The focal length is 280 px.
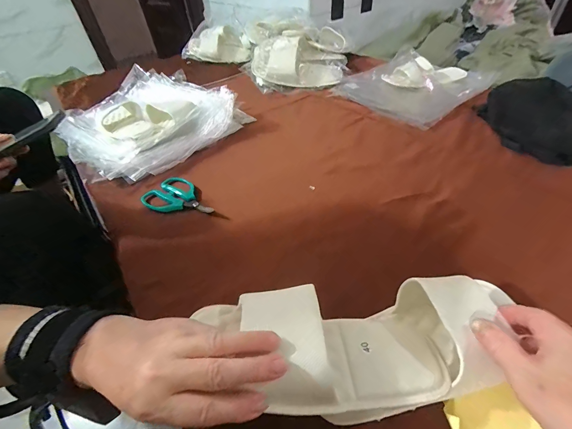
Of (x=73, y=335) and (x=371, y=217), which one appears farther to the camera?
(x=371, y=217)

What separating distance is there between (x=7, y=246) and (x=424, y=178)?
680mm

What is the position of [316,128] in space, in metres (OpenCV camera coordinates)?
(0.071, -0.202, 0.663)

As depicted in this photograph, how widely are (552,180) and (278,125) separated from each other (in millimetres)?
535

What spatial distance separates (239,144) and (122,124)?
1.060 ft

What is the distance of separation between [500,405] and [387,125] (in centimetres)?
53.7

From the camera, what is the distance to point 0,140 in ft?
1.457

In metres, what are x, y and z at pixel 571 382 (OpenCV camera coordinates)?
(0.181, 0.106, 0.179)

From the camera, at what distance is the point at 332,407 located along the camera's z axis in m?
0.221

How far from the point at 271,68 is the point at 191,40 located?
432mm

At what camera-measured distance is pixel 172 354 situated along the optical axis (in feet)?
0.668

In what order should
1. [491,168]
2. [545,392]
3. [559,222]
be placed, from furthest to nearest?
[491,168] → [559,222] → [545,392]

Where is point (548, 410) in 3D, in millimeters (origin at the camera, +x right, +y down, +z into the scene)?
(169, 126, 181)

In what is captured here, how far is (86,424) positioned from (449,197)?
106.2 centimetres

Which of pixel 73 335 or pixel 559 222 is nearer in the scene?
pixel 73 335

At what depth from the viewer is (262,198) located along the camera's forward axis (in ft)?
1.713

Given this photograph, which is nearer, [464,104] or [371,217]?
[371,217]

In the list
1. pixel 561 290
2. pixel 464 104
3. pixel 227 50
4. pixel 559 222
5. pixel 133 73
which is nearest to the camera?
pixel 561 290

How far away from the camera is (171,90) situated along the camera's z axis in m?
0.802

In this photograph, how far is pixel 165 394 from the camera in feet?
0.618

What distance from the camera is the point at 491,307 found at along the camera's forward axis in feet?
0.915

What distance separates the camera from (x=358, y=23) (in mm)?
1828

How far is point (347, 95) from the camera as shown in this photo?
0.753 m
